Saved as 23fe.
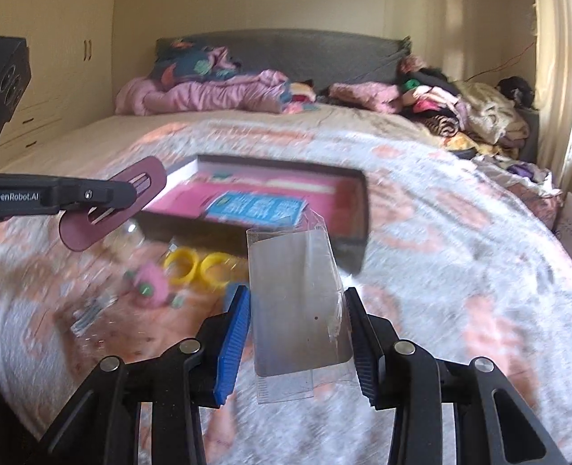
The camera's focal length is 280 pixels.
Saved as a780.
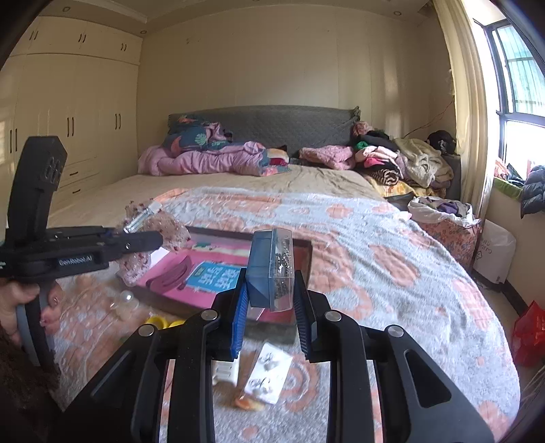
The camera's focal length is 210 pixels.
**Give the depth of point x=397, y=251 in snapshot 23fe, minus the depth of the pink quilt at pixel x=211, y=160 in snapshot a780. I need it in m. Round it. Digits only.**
-1.13

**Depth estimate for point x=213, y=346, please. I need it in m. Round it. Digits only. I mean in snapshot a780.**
0.07

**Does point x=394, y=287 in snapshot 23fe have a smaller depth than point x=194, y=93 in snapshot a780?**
Yes

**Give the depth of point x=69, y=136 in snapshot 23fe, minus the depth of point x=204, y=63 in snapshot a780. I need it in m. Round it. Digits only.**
-0.94

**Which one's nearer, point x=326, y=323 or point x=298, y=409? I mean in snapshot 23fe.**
point x=326, y=323

